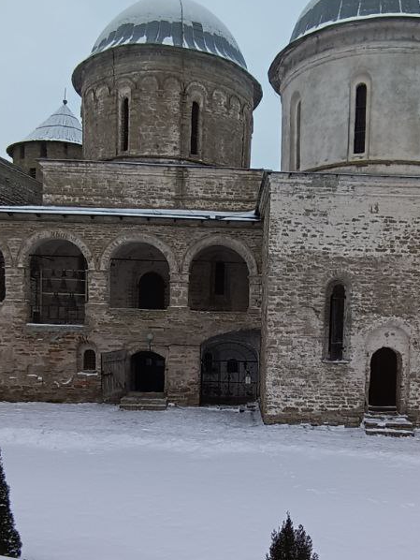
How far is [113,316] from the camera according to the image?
1546 cm

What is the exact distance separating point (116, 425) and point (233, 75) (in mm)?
13168

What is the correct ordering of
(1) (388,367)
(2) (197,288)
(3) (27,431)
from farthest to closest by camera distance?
(2) (197,288) → (1) (388,367) → (3) (27,431)

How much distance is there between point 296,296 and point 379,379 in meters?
3.41

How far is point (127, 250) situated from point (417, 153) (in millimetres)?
8913

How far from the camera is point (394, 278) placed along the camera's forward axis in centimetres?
1272

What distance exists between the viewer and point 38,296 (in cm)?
1823

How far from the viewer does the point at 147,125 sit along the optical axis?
18982 millimetres

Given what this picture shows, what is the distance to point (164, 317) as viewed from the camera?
1544 centimetres

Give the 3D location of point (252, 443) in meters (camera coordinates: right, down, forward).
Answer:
(0.84, 3.28, 10.69)

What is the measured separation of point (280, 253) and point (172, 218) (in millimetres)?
3715

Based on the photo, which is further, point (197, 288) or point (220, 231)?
point (197, 288)

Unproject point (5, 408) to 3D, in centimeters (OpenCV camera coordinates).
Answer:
(-522, 331, 1407)

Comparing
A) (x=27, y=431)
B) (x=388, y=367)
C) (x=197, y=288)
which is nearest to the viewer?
(x=27, y=431)

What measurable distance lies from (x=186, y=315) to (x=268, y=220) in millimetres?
3816

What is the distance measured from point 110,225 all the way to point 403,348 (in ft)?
27.8

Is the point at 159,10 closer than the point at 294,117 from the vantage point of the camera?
No

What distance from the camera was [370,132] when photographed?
14.2 metres

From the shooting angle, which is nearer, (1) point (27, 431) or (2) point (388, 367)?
(1) point (27, 431)

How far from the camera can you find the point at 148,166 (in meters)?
18.0

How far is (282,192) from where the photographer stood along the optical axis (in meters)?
12.9

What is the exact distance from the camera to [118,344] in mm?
15422

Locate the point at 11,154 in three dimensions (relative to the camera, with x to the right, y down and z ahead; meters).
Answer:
(-11.21, -6.96, 33.25)
